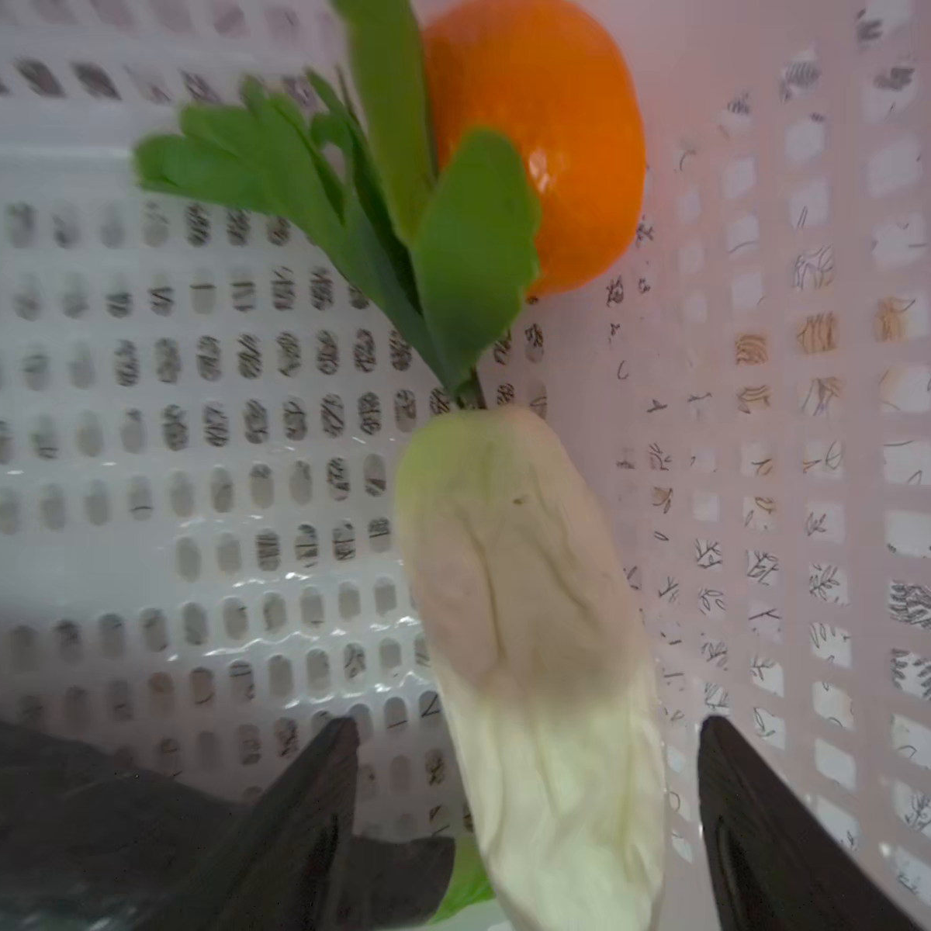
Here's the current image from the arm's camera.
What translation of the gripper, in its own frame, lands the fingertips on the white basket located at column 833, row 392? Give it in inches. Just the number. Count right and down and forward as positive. (+2.1, -2.2, +0.9)
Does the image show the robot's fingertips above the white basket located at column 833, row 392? no
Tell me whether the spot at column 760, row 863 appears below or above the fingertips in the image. below
